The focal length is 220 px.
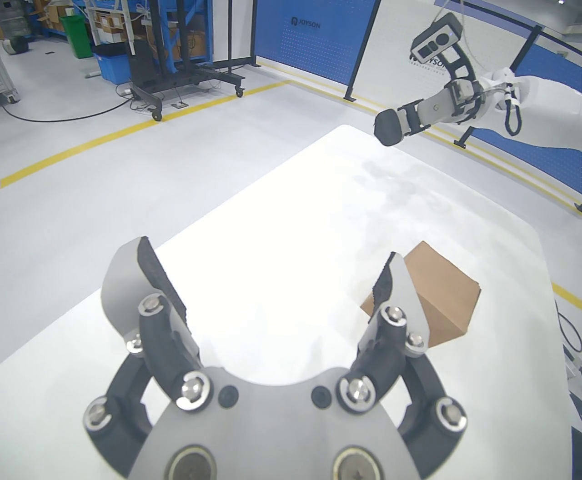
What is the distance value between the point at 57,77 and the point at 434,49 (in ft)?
11.597

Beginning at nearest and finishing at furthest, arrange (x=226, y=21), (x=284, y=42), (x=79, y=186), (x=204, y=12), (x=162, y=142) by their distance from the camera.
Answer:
(x=79, y=186)
(x=162, y=142)
(x=204, y=12)
(x=226, y=21)
(x=284, y=42)

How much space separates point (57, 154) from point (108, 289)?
6.300 ft

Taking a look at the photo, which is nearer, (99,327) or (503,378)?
(99,327)

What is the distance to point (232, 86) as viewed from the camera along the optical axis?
2.410m

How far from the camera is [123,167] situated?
129.5cm

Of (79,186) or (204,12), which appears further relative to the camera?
(204,12)

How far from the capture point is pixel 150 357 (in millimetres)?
69

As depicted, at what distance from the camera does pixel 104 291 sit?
0.240 ft

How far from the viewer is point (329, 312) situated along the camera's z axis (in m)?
0.273

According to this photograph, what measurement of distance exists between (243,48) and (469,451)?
13.194 feet

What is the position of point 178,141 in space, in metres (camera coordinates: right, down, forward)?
(-0.729, -0.749, 1.557)

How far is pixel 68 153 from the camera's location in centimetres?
131.1

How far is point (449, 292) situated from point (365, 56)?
315.3cm

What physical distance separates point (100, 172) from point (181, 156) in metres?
0.480

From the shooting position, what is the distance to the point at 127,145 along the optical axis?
1.436m

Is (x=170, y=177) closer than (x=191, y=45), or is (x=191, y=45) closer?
(x=170, y=177)

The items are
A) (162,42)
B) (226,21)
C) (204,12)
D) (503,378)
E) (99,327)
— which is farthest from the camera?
(226,21)

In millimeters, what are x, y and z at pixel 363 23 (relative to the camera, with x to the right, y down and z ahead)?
(908, -2349, 2153)

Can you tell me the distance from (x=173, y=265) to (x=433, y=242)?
44.0 centimetres

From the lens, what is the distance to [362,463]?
0.151ft

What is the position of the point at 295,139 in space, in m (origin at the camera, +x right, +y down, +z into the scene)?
(0.150, -0.878, 1.821)

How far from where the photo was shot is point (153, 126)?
163.4cm
